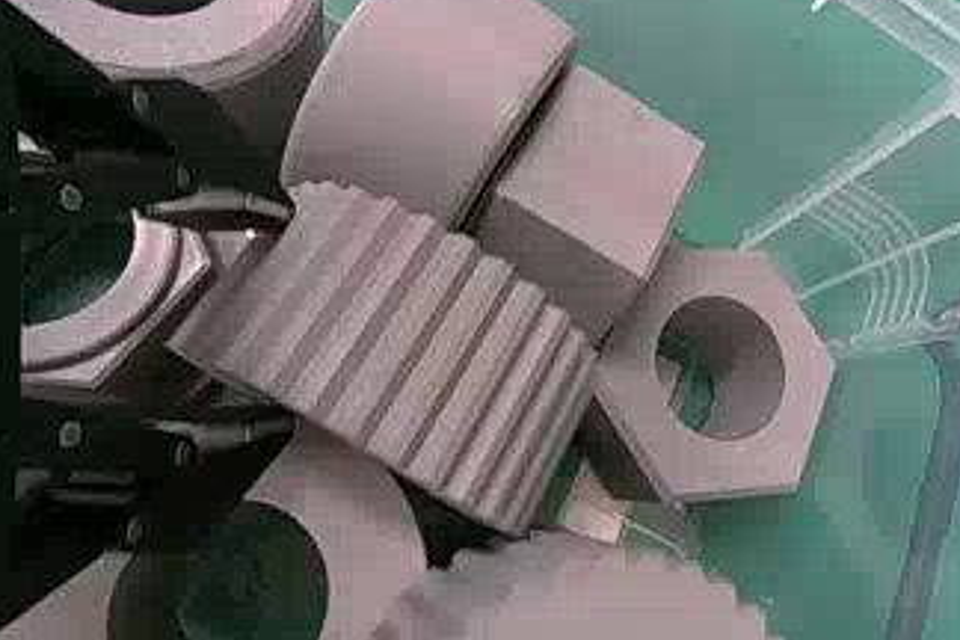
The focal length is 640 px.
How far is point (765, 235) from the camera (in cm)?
26.2
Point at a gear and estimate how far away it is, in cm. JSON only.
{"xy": [570, 579], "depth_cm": 13.2}
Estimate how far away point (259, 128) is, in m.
0.220
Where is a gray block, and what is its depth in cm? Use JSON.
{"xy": [594, 179], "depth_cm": 17.5}
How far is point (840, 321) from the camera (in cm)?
24.7
